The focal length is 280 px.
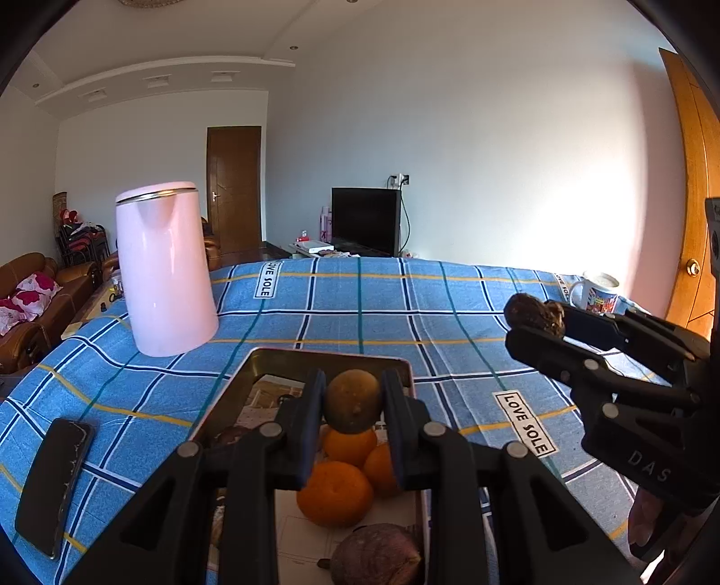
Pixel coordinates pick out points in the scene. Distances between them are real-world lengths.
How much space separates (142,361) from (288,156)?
349.2cm

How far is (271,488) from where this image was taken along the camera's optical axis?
0.197ft

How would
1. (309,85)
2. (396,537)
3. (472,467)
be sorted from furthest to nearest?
(309,85) > (396,537) > (472,467)

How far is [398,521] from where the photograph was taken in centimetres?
13.8

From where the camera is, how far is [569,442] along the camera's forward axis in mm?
178

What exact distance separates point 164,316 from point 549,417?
455 millimetres

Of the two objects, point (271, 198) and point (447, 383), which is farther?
point (271, 198)

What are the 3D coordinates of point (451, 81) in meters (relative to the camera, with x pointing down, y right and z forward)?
(-1.340, 0.584, 1.132)

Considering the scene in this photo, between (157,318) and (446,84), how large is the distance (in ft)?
5.92

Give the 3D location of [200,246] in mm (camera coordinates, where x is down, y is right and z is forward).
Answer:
(-82, -200, 319)

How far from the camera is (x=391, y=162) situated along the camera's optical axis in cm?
174.1

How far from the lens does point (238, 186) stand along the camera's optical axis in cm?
374.0

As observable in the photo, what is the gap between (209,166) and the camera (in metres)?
3.33

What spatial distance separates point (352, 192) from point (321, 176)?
2.758 ft

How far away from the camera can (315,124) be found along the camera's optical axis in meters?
2.42

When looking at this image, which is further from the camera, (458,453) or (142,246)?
(142,246)

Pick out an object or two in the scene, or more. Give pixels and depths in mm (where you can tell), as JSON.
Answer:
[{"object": "blue checked cloth", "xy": [360, 311], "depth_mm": 422}, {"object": "dark purple fruit", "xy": [376, 560]}, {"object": "black phone", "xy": [53, 484]}, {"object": "small brown-green fruit", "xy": [352, 399], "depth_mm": 102}, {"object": "pink metal tin", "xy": [288, 357], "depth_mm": 252}, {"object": "pink kettle", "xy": [164, 270], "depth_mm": 270}]

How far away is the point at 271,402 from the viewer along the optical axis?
0.24 m
